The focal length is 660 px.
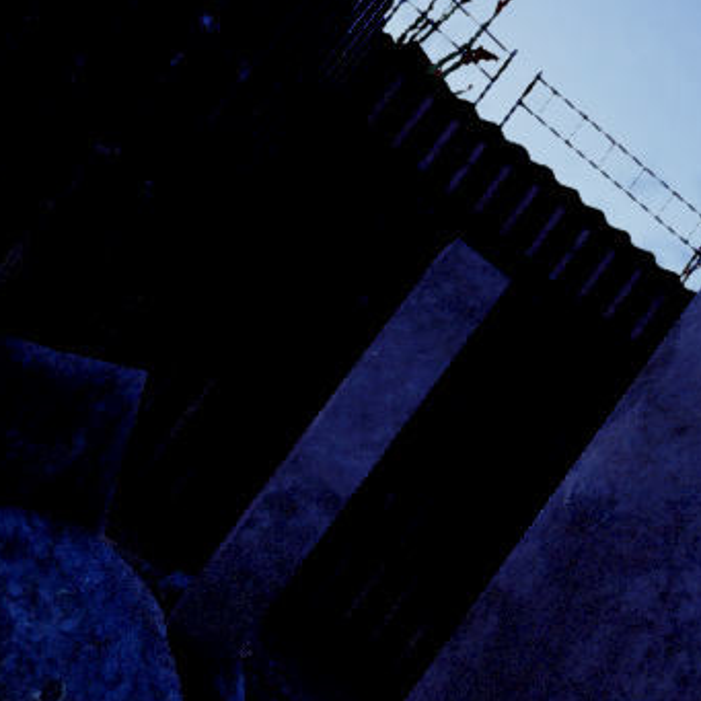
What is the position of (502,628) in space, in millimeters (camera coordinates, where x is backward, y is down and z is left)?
(-1064, 464, -250)

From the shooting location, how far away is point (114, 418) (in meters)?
3.68

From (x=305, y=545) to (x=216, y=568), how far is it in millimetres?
765

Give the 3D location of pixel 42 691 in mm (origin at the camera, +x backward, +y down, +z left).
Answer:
(-2582, 1444, 1302)

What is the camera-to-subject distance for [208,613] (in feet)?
17.3

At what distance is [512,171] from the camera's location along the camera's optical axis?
33.0 ft

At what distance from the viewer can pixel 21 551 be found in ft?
9.15

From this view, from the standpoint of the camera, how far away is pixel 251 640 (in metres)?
7.86

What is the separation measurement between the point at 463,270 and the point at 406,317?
2.18 feet

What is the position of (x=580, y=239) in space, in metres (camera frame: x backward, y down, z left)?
(-10.10, -1.57, -3.36)

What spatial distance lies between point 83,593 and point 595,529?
2.78m

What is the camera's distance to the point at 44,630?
2.72m

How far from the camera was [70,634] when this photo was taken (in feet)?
9.34

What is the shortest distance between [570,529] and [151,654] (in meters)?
2.94

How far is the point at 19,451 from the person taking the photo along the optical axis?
3.30m

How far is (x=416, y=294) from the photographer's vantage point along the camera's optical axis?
5.81 meters

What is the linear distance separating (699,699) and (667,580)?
0.18 meters
